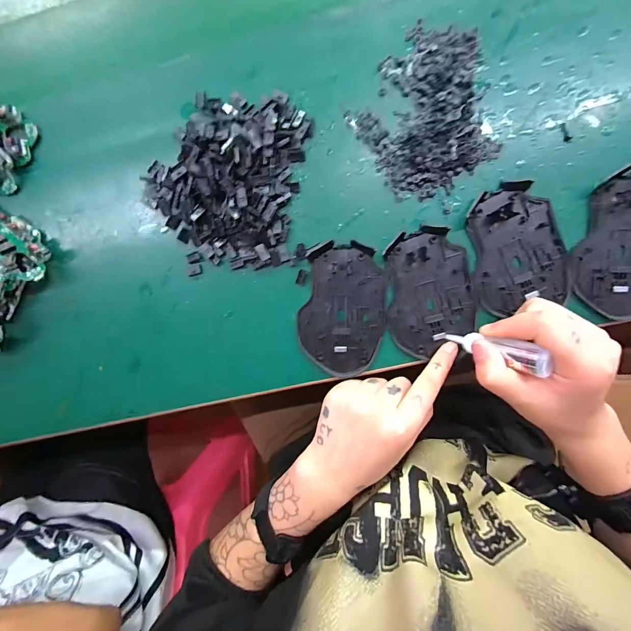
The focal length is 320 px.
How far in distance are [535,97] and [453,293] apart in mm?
166

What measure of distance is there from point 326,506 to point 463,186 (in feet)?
0.964

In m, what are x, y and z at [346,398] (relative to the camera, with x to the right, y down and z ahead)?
(0.025, 0.068, 0.263)

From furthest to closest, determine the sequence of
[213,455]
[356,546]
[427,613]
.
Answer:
1. [213,455]
2. [356,546]
3. [427,613]

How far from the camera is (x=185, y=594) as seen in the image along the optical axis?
0.290 meters

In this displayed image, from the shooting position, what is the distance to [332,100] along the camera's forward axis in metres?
0.269

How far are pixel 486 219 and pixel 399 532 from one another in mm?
259

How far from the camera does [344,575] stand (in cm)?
23.3

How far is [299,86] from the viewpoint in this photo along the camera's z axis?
10.61 inches

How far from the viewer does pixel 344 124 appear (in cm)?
27.0

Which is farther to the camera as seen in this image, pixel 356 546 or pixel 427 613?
pixel 356 546

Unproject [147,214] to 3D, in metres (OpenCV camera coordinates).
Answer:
(-0.151, -0.091, 0.291)

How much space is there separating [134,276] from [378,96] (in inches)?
10.45

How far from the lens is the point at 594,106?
0.836 feet

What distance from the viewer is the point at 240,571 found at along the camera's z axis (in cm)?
30.6

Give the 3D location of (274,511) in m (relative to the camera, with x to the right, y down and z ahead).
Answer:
(-0.037, 0.178, 0.293)

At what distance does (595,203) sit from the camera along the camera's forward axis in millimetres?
261

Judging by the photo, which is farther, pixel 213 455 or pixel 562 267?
pixel 213 455

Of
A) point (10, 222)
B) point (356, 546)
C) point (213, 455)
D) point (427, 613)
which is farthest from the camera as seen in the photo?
point (213, 455)

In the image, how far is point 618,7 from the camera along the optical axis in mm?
247

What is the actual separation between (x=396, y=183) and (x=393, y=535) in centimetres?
28.2

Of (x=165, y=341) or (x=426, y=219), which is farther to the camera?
(x=165, y=341)

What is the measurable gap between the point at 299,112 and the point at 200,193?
106 millimetres
